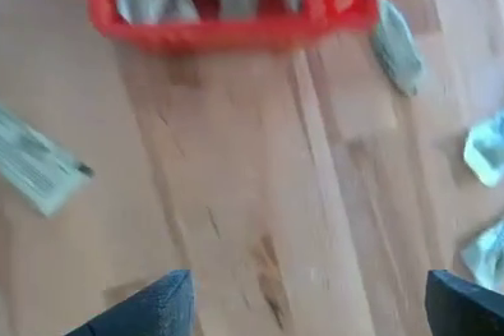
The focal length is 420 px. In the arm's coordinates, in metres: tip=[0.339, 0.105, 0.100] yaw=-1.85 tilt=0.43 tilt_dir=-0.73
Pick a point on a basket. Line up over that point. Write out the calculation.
Basket: pixel (231, 9)
Spot straight below the gripper: (254, 254)
Offset right in the image ≈ -0.014 m
Offset up in the image ≈ 0.121 m
Image right, in the arm's axes = (cos(yaw), sin(yaw)) = (cos(-1.85), sin(-1.85)) = (-0.276, -0.961)
Image up, in the arm's axes = (-sin(yaw), cos(yaw)) = (0.961, -0.276)
Move = offset right * image right + offset up * image up = -0.014 * (-0.276, -0.961) + 0.121 * (0.961, -0.276) = (0.120, -0.020) m
New position = tip + move = (0.339, 0.105) + (0.120, -0.020) = (0.459, 0.085) m
Distance to move = sqrt(0.120^2 + (-0.020)^2) = 0.122 m
Already lined up (within 0.02 m)? 0.122 >= 0.02, so no
